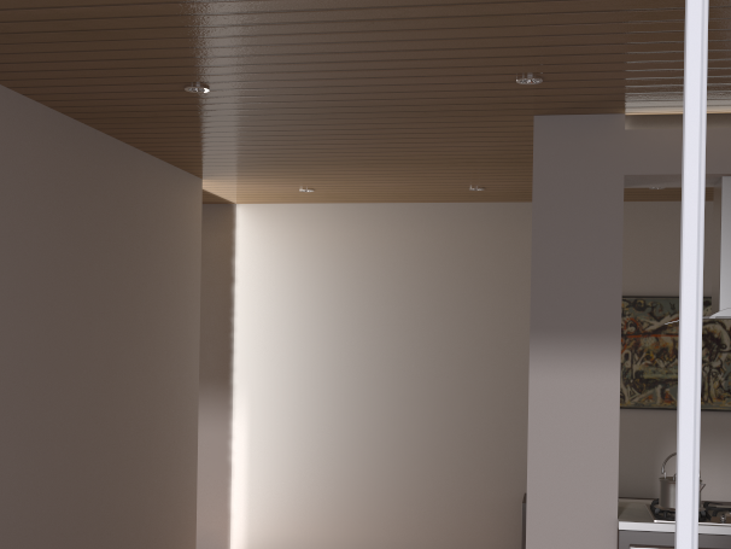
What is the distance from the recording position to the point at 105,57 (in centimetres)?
400

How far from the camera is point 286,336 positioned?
803cm

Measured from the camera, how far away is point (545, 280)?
482 cm

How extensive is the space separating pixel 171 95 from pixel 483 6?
174cm

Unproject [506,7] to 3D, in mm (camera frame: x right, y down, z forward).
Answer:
(431, -814, 3344)

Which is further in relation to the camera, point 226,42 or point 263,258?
point 263,258

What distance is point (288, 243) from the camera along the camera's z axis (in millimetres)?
8078

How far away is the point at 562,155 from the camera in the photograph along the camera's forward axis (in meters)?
4.84

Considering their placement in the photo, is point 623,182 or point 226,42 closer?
point 226,42

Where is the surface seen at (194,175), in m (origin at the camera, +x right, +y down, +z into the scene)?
(-1.08, -0.62, 6.81)

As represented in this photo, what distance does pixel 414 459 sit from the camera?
307 inches

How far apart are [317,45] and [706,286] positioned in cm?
460

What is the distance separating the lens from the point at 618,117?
15.8ft

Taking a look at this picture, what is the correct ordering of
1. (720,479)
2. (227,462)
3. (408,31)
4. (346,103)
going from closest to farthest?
(408,31), (346,103), (720,479), (227,462)

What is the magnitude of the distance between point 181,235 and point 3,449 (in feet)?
7.78

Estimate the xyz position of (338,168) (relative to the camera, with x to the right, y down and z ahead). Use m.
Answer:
(-0.16, -0.63, 6.42)

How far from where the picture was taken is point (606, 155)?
189 inches

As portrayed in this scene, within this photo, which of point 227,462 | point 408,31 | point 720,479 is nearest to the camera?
point 408,31

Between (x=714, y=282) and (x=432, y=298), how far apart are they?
10.3 feet

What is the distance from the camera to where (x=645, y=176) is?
4829mm

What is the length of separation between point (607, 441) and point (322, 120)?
6.44 feet

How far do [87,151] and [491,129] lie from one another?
1966 mm
